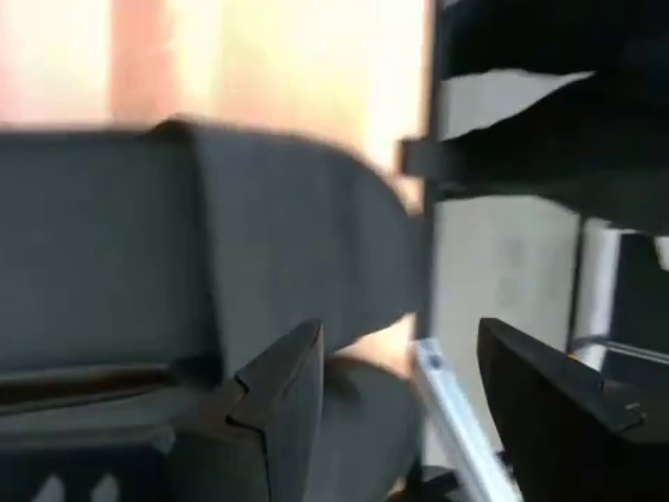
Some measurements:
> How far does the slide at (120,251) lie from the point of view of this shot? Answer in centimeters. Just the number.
17.8
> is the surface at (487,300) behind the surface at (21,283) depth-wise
Yep
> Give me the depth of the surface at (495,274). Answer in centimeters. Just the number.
162.1
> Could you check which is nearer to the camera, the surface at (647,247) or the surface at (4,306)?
surface at (4,306)
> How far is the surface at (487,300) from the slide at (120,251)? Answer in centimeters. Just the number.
157.6
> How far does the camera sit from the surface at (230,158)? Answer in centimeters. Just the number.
17.0
